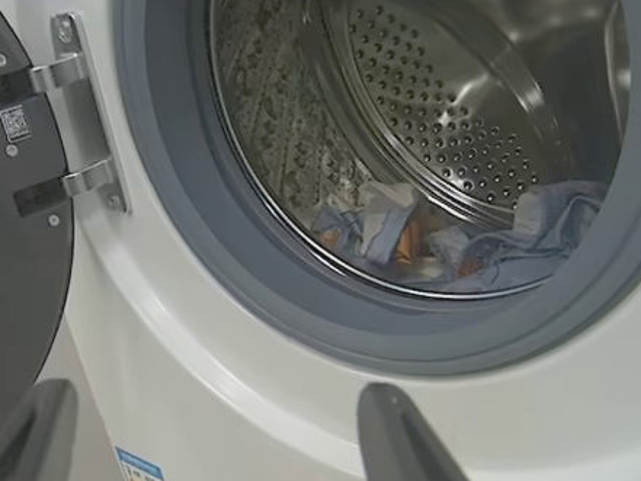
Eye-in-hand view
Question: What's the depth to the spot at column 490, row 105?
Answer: Approx. 64.0 centimetres

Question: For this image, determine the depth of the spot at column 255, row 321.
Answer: Approx. 48.3 centimetres

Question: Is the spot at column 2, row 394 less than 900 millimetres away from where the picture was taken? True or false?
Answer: True

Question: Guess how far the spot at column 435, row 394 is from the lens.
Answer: Approx. 43.0 centimetres

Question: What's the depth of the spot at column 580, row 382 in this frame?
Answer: Approx. 37.7 centimetres

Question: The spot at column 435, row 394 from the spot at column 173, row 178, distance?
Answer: Approx. 21.2 centimetres

